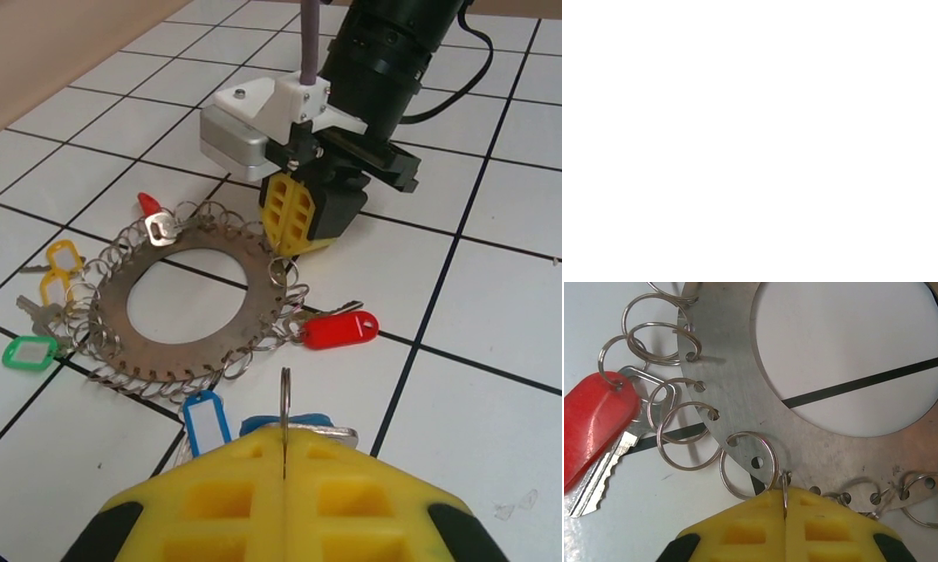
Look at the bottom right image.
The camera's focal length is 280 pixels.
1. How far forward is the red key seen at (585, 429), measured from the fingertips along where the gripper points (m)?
Close to 0.009 m.
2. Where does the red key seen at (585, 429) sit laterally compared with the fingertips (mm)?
Roughly 66 mm left for the red key seen at (585, 429).
